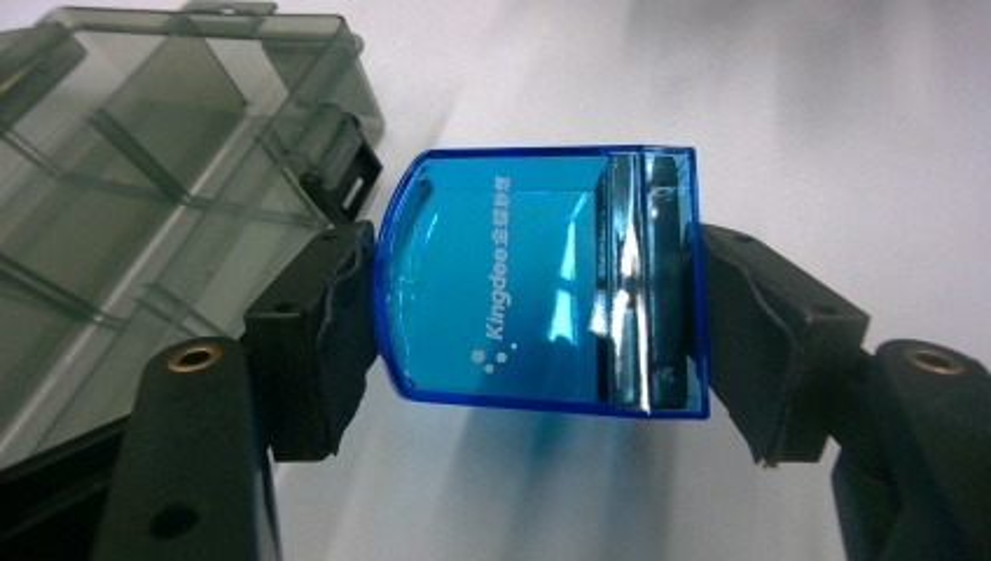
what is distance of the blue translucent case to the camera
Roughly is fine.
=> 0.09 m.
Looking at the picture, what's the actual width of the blue translucent case? Roughly is fine.
=> 0.06 m.
